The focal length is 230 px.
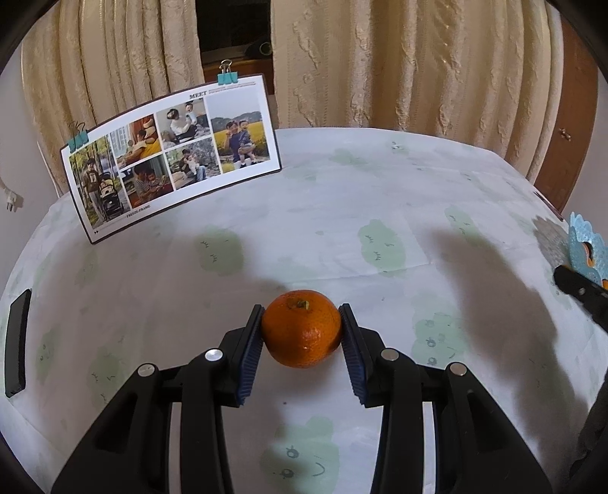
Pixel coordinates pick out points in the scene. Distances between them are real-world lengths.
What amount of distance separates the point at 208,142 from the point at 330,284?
22.4 centimetres

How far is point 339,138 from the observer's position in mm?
365

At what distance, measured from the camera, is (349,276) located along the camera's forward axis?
188 mm

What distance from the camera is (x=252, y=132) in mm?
272

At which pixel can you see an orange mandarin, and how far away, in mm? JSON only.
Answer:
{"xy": [302, 331], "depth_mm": 93}

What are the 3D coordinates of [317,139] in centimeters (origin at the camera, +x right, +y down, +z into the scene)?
(2.6, -18.8, 36.1)

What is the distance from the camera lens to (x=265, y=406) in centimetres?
11.9

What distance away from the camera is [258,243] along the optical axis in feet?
0.708

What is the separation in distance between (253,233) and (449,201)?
25.2 centimetres

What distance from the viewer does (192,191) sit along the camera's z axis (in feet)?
0.883

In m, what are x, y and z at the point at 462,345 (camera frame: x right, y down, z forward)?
(0.123, 0.072, 0.137)

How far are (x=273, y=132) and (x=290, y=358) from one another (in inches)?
11.18

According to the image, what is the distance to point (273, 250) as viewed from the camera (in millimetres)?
209

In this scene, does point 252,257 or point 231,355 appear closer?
point 231,355

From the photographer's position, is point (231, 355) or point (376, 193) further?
point (376, 193)

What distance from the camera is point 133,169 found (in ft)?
0.719

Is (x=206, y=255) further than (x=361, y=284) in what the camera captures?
Yes

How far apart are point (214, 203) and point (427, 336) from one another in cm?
26.1
